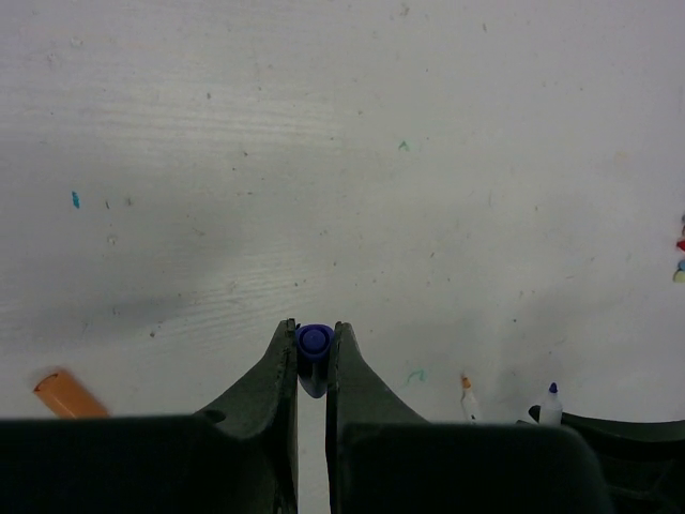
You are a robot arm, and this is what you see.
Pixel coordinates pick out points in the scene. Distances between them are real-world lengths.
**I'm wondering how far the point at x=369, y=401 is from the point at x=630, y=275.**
About 41.7 cm

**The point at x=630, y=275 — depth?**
About 40.0 cm

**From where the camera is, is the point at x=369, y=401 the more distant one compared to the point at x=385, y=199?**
Nope

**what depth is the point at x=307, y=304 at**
About 22.1 cm

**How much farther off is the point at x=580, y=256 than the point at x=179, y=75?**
About 17.9 cm

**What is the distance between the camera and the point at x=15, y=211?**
About 15.0 cm

